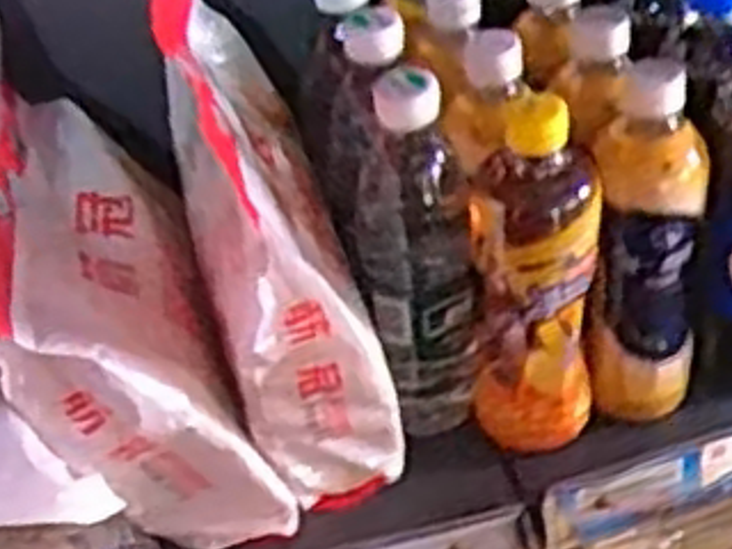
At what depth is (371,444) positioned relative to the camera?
70.7cm

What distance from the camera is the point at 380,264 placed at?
0.73m

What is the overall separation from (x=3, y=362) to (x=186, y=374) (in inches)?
3.79

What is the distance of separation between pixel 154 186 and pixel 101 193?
1.92 inches

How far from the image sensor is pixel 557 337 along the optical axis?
2.304 feet

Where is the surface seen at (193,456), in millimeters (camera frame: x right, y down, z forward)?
(-89, 94, 679)

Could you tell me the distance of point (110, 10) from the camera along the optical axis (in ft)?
2.96

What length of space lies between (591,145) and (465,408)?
0.17 metres

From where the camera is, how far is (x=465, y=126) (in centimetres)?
69.4

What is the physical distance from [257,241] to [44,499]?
163mm

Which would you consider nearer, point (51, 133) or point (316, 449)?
point (316, 449)

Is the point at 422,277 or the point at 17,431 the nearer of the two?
the point at 17,431

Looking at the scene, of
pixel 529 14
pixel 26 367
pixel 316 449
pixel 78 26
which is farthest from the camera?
pixel 78 26

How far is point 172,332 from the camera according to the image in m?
0.69

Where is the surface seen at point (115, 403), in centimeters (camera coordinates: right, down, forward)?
(-12.2, 6.3, 64.5)

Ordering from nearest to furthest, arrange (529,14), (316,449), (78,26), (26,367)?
(26,367) → (316,449) → (529,14) → (78,26)

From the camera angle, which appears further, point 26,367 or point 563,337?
point 563,337

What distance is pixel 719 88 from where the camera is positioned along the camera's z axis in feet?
2.26

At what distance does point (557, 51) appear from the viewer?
74.4 cm

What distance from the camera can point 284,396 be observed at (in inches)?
25.97

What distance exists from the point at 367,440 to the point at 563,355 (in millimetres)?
115

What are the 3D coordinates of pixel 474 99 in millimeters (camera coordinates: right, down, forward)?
(56, -90, 687)

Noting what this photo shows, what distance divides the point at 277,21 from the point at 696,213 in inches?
13.81
